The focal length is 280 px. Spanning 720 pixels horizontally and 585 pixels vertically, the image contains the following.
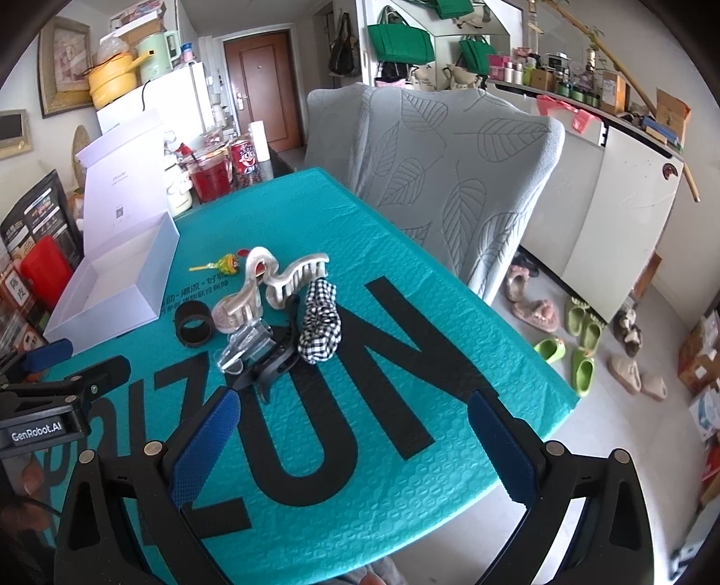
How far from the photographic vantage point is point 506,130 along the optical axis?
314mm

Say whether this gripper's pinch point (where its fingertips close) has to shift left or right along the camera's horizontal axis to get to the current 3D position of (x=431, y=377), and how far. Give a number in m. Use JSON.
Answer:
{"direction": "right", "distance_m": 0.059}

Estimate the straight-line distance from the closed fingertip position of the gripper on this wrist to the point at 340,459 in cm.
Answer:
7.9

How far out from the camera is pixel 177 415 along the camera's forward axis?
199 mm

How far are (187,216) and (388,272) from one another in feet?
1.466

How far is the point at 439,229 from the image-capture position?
45.5 cm

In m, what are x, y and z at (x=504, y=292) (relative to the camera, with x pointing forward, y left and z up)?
(1.272, -0.771, 0.077)

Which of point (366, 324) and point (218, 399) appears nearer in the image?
point (218, 399)

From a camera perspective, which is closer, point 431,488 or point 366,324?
point 431,488

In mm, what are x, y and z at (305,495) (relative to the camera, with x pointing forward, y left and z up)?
(152, 32, -125)

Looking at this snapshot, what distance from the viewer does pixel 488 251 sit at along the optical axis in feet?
1.276

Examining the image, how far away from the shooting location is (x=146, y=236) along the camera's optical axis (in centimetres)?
39.6

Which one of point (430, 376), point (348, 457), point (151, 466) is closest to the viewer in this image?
point (151, 466)

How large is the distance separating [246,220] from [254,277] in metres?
0.217

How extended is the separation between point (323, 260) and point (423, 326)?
12.5 centimetres

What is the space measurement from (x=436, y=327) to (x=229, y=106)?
148.60 inches

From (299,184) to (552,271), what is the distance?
1.468 m

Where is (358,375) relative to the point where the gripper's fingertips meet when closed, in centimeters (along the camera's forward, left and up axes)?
(8.8, -0.3, -1.8)

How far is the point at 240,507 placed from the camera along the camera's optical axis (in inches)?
5.72

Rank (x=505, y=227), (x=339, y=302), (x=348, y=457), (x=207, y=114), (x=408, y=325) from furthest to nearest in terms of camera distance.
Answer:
(x=207, y=114) > (x=505, y=227) > (x=339, y=302) > (x=408, y=325) > (x=348, y=457)

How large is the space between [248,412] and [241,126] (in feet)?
13.499

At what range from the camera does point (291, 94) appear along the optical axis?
9.803 feet

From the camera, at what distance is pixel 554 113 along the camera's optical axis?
75.4cm

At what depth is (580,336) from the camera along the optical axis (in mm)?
1033

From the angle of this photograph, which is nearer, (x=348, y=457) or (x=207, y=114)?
(x=348, y=457)

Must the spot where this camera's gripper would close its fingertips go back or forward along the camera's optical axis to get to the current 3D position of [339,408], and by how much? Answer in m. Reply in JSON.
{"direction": "forward", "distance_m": 0.070}

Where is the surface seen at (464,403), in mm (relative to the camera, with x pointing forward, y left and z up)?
(181, -80, -69)
